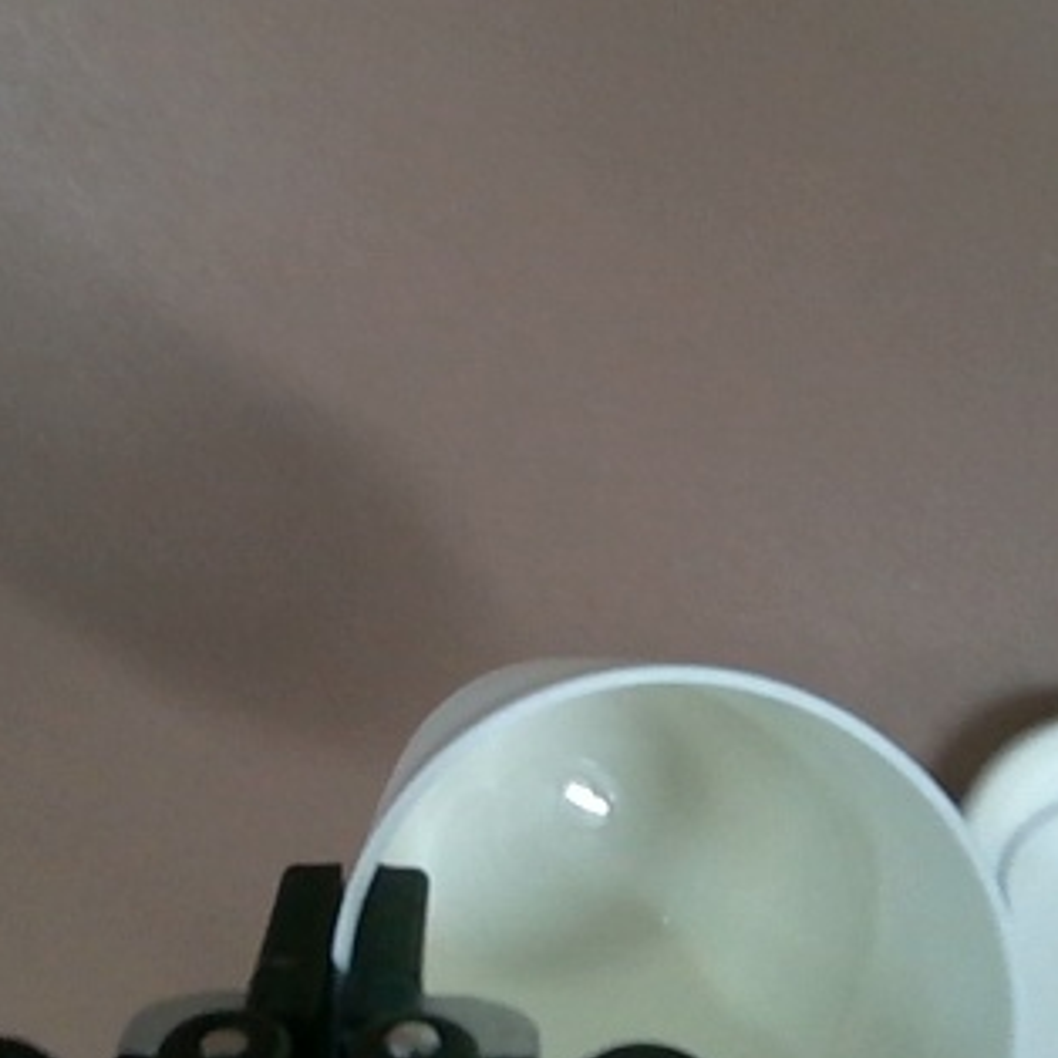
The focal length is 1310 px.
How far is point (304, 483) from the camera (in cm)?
31.0
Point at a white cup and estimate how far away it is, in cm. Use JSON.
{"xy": [695, 860], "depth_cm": 20.0}
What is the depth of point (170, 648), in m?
0.313
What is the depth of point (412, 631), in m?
0.311
